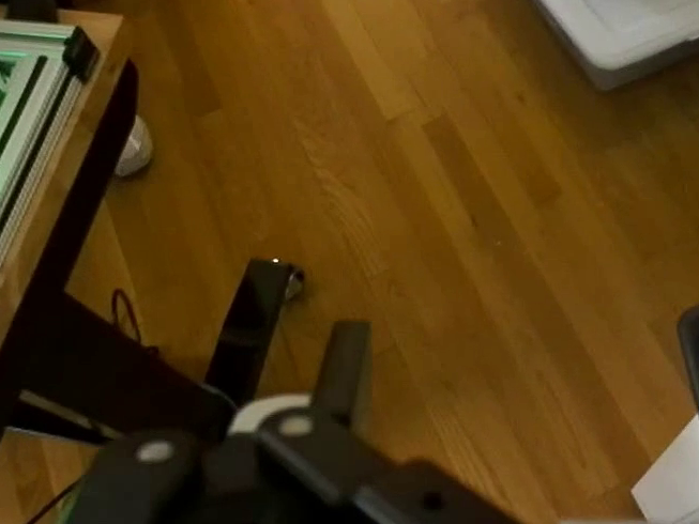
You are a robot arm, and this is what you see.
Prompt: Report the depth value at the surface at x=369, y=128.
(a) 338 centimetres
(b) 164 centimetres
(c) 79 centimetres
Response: (b) 164 centimetres

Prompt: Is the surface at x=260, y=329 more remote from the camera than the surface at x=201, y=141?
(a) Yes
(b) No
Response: (b) No

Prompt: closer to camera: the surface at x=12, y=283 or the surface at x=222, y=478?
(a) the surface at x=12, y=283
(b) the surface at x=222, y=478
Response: (b) the surface at x=222, y=478

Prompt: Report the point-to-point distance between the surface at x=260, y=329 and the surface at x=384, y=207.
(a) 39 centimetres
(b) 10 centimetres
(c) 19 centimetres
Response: (a) 39 centimetres

